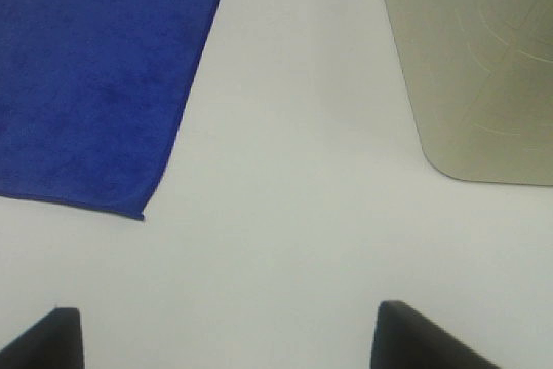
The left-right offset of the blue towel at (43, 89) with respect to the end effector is 5.8 in left.
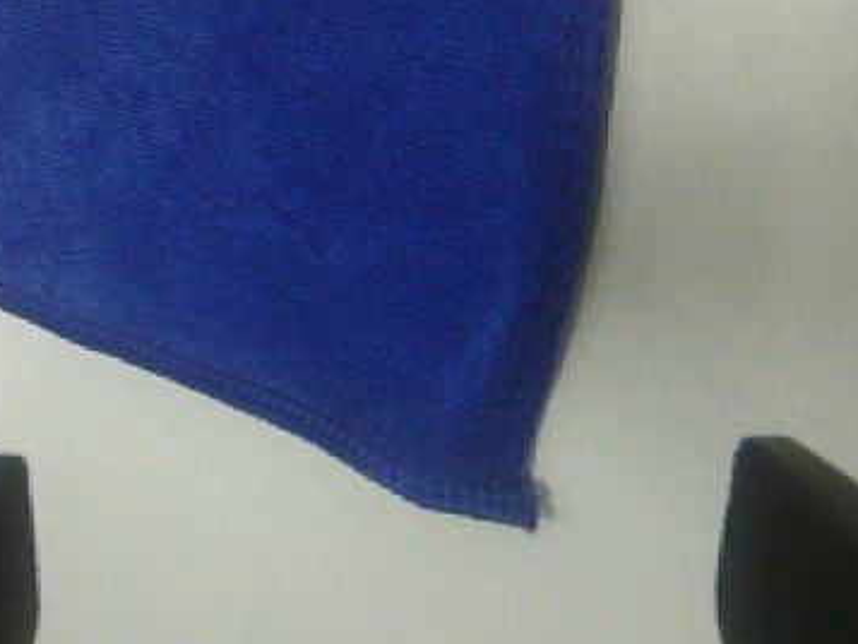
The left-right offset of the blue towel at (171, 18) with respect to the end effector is 1.0 in left.
